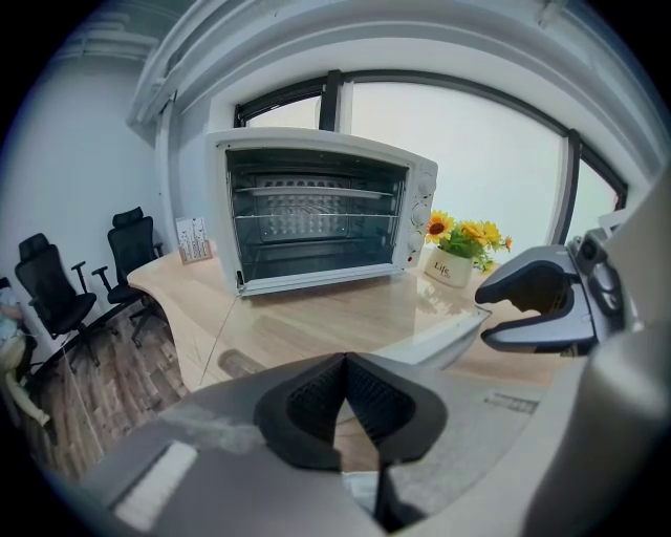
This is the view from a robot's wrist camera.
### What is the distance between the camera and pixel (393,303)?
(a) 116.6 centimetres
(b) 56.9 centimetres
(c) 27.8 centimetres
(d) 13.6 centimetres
(c)

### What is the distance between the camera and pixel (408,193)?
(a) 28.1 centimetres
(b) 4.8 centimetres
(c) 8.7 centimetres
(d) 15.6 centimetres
(a)

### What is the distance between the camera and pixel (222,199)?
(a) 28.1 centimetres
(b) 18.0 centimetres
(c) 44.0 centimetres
(b)

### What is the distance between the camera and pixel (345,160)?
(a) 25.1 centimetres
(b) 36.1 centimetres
(a)

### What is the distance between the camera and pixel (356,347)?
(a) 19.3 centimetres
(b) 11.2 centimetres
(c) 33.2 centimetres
(a)

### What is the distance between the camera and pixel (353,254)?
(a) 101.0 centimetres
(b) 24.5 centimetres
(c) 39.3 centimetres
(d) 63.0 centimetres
(c)

